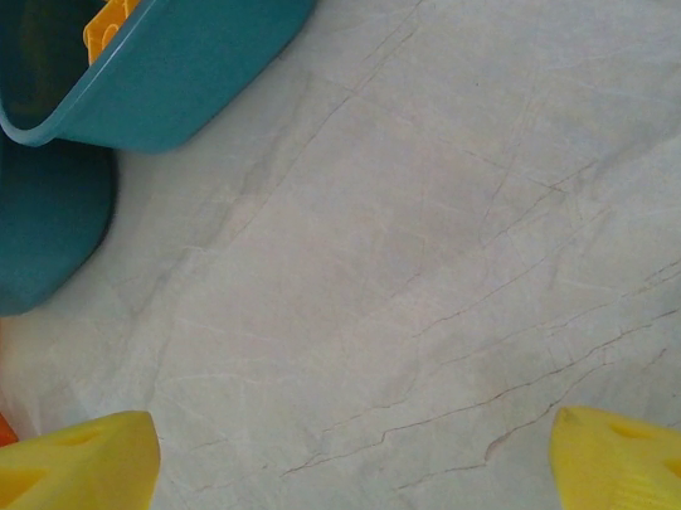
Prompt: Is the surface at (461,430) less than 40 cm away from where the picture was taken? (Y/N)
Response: Y

